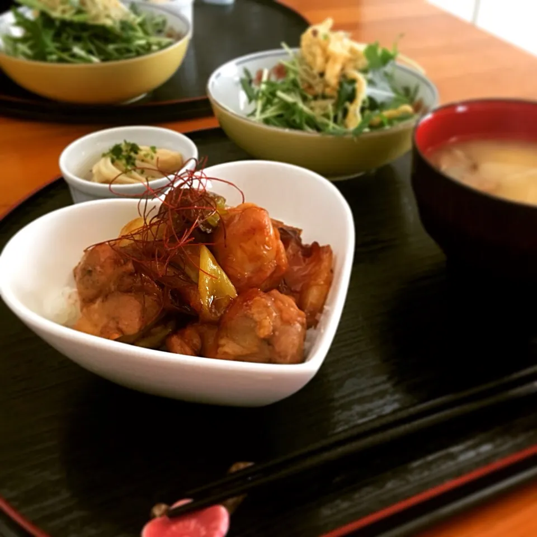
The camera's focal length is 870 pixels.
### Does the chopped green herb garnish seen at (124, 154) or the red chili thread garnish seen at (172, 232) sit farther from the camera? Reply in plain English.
As for the chopped green herb garnish seen at (124, 154) and the red chili thread garnish seen at (172, 232), the farther away is the chopped green herb garnish.

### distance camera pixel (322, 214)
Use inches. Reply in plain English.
From where the picture was taken, pixel (322, 214) is about 17.6 in away.

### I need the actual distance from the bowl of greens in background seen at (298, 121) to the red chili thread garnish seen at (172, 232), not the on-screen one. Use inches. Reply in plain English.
distance from the bowl of greens in background seen at (298, 121) to the red chili thread garnish seen at (172, 232) is roughly 7.1 in

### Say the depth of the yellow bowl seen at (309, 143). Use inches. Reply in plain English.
Relative to the camera, the yellow bowl seen at (309, 143) sits at a depth of 19.6 in.

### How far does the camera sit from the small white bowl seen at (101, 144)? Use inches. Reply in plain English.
Judging by eye, the small white bowl seen at (101, 144) is 19.9 in from the camera.

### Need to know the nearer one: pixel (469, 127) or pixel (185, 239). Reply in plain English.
Out of pixel (469, 127) and pixel (185, 239), closest to the camera is pixel (185, 239).

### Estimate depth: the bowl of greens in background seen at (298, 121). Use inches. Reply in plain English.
The bowl of greens in background seen at (298, 121) sits 21.4 in from the camera.

